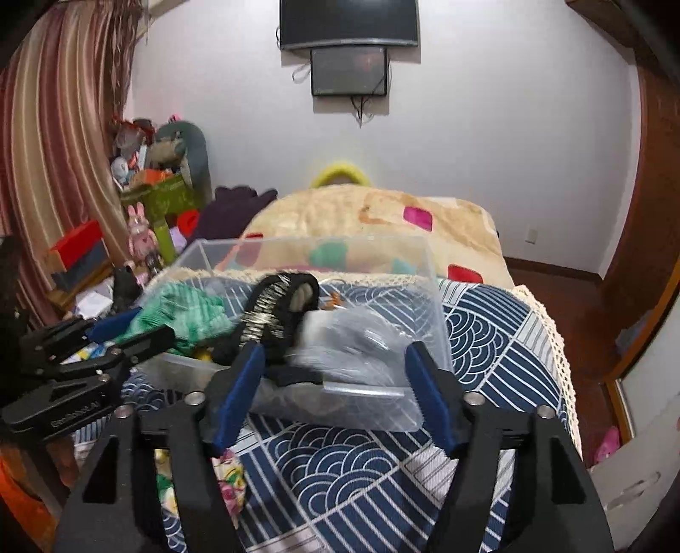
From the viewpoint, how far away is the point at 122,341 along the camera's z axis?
0.399ft

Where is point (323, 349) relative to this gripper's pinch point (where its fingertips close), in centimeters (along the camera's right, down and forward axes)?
(-0.6, 0.3, 2.2)

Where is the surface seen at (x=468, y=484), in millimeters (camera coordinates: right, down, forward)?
(32, 48, 42)

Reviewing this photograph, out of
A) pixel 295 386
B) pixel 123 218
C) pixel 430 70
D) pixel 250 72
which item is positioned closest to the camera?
pixel 295 386

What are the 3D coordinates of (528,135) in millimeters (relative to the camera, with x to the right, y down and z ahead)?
(1125, -843, 1006)

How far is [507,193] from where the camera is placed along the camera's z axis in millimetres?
1253

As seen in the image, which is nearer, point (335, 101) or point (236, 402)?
point (236, 402)

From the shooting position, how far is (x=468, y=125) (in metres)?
1.10

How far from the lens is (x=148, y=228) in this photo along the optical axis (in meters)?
0.88

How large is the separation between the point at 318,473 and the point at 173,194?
1.65 metres

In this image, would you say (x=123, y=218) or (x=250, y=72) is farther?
(x=123, y=218)

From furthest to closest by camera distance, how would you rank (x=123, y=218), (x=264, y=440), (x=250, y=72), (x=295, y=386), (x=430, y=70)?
(x=123, y=218) > (x=250, y=72) > (x=430, y=70) > (x=264, y=440) > (x=295, y=386)

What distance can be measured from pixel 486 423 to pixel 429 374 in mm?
30

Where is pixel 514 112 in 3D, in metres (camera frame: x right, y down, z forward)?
(1.009, -0.945, 0.961)

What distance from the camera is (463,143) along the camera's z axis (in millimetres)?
1165

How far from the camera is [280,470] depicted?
14.9 cm

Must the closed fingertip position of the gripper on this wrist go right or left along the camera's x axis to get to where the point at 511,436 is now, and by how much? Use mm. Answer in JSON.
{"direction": "right", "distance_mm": 54}

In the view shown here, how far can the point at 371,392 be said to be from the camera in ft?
0.41

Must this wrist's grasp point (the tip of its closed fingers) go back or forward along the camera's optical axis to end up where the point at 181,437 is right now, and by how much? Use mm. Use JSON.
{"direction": "back", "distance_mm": 74}

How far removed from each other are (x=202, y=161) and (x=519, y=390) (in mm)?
1788

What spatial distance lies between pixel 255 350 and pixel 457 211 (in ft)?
2.49

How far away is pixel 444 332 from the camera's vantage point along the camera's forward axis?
14.7 cm

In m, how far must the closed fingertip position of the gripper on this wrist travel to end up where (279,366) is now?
0.03

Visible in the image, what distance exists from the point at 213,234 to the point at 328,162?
0.96 metres

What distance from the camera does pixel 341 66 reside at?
3.284ft

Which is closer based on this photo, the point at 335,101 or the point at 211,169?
the point at 335,101

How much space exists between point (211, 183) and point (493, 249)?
172.6cm
